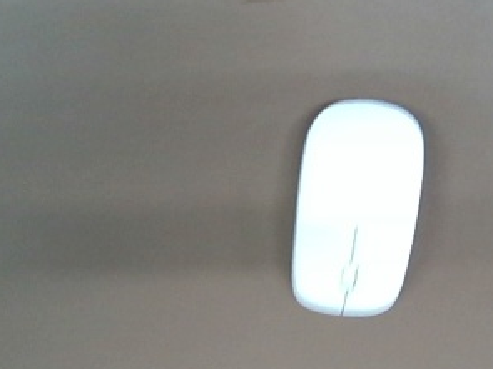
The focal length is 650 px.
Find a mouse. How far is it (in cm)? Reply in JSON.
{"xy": [361, 161], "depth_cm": 30.7}
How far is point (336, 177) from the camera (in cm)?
30.9
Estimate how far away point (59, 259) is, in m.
0.348
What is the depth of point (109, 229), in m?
0.340
